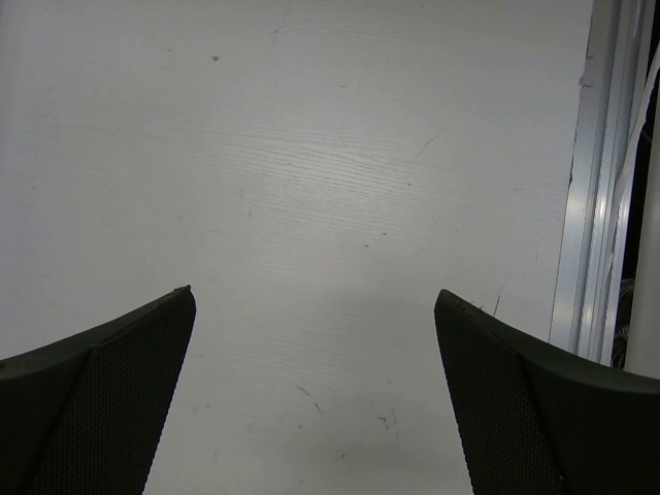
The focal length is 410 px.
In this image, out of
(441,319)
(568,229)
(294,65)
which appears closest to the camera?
(441,319)

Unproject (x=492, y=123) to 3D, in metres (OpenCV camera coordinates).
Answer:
(0.166, -0.134, 0.412)

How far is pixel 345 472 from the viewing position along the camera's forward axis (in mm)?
404

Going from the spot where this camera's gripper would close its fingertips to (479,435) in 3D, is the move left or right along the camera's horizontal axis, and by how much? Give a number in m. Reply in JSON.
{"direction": "right", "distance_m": 0.046}

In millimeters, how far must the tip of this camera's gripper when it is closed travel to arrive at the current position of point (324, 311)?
271

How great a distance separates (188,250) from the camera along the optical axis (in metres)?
0.435

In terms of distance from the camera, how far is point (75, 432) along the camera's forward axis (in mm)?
81

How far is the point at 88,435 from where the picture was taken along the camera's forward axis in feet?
0.279

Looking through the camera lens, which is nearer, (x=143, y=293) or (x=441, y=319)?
(x=441, y=319)

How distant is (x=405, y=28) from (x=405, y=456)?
443 mm

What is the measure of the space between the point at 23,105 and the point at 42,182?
0.095 metres

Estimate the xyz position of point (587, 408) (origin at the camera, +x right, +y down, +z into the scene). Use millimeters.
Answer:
(40, 24, 61)

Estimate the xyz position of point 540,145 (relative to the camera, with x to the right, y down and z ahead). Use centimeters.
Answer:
(21.3, -10.9, 40.6)

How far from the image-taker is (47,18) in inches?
18.48

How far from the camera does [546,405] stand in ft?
0.242

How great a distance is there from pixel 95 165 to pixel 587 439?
0.512 m

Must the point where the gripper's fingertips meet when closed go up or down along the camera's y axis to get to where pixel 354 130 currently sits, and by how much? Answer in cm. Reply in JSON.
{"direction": "up", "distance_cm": 14.6}

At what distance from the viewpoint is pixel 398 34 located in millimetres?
427

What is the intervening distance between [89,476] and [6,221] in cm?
49.9

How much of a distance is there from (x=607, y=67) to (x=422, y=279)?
29.5cm

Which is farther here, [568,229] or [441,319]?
[568,229]

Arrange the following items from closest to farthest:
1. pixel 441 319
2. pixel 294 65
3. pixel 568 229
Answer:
1. pixel 441 319
2. pixel 568 229
3. pixel 294 65

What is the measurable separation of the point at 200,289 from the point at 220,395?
113 mm

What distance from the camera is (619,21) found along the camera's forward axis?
420 millimetres

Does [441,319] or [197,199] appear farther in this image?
[197,199]

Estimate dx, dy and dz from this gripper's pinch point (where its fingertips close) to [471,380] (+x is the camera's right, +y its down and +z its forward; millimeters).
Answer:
(45, 18, -38)

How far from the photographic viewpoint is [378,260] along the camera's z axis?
0.415 meters
